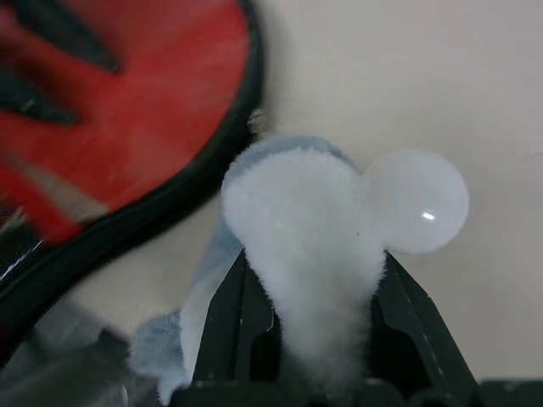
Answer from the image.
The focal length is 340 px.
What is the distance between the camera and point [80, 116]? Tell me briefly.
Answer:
16.6 centimeters or so.
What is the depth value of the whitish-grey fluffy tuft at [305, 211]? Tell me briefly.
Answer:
About 6.8 centimeters.
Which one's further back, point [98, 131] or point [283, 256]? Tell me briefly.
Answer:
The more distant is point [98, 131].
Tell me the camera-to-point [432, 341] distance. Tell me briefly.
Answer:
6.0 centimeters or so.
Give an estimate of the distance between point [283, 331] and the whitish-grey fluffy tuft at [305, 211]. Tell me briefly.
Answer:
Looks like 2.4 centimeters.
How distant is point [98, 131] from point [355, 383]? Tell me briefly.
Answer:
About 16.0 centimeters.
